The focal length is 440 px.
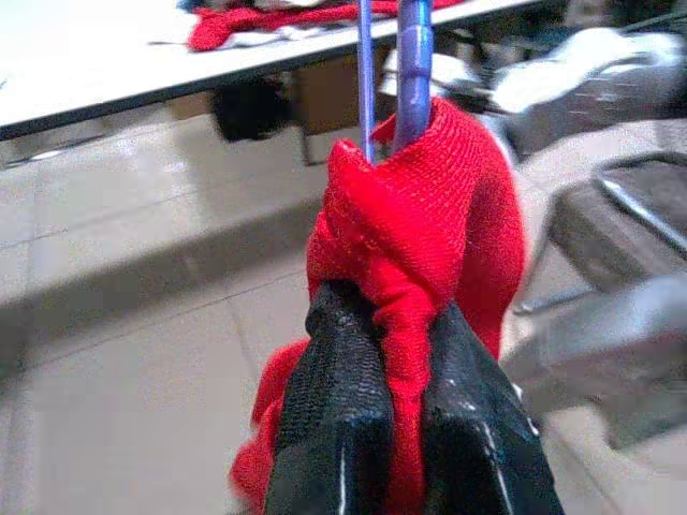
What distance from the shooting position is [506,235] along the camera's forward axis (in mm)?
109

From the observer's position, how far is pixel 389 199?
6.5cm

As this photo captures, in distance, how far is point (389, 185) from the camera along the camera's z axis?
67 millimetres

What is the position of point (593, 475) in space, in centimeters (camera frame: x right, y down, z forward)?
(52.0, 46.2, 92.7)

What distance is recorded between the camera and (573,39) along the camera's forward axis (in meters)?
0.327

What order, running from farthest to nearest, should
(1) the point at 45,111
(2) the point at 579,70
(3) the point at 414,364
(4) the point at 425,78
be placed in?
(1) the point at 45,111
(2) the point at 579,70
(4) the point at 425,78
(3) the point at 414,364

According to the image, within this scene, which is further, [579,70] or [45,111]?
[45,111]

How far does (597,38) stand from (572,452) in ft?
3.043

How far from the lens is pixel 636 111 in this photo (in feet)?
1.057

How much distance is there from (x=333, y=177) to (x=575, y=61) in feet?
1.033

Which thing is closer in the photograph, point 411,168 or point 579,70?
point 411,168

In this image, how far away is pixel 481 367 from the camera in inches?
2.52

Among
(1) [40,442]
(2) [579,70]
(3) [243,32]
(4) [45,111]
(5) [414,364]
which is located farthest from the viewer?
(1) [40,442]

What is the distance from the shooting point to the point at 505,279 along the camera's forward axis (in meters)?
0.116

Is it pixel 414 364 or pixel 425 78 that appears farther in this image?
pixel 425 78

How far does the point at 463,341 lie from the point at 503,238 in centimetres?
5.1

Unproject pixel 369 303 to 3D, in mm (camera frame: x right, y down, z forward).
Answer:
(3, 7, 71)

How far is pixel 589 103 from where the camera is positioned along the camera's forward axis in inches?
12.16

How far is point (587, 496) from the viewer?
903 millimetres

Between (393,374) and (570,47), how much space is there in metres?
0.350

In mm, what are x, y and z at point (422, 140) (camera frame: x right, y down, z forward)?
(12, -20, 72)

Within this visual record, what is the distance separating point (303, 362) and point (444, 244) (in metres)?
0.028
